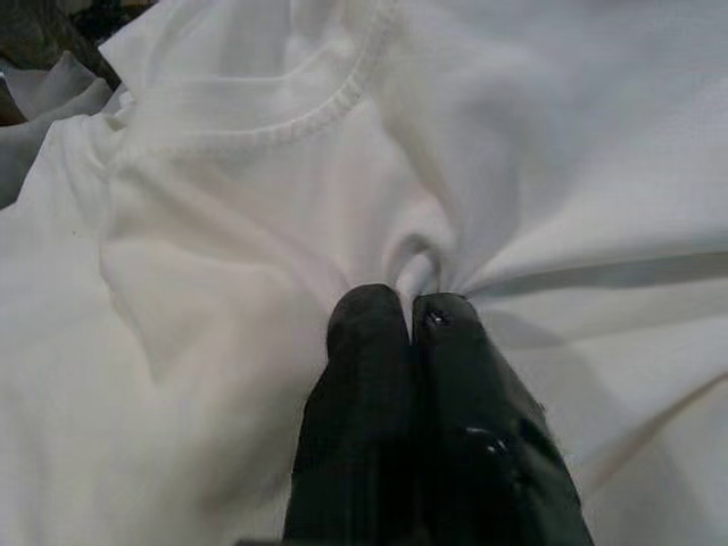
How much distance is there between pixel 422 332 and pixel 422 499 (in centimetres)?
2.7

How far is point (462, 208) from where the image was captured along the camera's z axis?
0.311ft

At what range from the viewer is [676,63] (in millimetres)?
91

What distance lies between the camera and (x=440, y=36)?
9.7 cm

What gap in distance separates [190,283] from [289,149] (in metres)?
0.038

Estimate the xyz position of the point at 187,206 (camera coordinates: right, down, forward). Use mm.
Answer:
(-42, -16, 106)

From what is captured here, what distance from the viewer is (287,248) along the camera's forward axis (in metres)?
0.103

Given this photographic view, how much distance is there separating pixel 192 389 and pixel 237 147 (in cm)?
5.7

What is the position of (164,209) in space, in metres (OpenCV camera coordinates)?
(-0.048, -0.016, 0.107)

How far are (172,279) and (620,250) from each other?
0.095 metres

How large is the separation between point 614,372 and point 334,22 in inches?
4.15

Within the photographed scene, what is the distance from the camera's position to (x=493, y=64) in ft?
0.308

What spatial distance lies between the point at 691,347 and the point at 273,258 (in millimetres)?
87

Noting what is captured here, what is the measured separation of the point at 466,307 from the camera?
0.269ft

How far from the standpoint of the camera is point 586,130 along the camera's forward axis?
0.308ft

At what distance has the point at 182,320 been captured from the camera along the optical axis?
96 mm

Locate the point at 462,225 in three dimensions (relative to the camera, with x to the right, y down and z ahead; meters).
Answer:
(0.020, -0.011, 0.095)

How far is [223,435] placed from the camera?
0.257 ft
